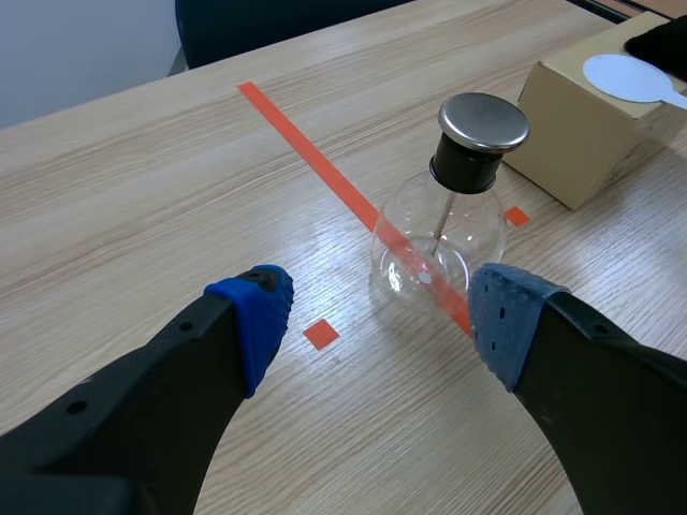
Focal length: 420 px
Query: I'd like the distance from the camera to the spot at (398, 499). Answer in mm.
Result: 256
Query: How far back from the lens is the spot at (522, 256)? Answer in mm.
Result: 366
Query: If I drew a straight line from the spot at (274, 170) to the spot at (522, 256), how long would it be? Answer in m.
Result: 0.246
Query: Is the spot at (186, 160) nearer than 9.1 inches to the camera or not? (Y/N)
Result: N
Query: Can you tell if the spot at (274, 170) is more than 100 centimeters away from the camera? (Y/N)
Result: N
